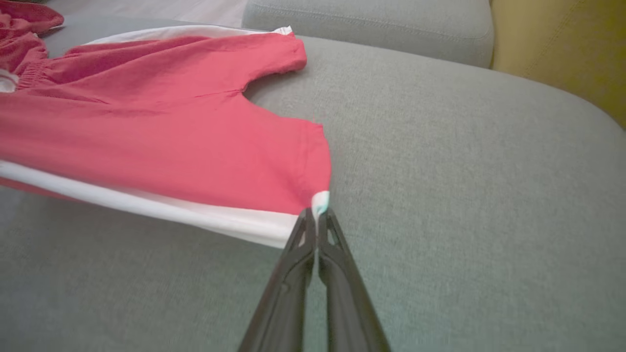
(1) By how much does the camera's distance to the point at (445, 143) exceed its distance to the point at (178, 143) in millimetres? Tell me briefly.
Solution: Roughly 36 mm farther from the camera.
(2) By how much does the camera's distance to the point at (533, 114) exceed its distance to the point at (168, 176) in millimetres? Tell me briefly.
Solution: Roughly 96 mm farther from the camera.
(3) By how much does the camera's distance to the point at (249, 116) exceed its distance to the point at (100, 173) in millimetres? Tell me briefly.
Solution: Roughly 48 mm farther from the camera.
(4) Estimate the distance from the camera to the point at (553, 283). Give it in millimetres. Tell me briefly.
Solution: Roughly 177 mm from the viewpoint.
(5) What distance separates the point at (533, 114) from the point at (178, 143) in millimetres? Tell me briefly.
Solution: approx 389 mm
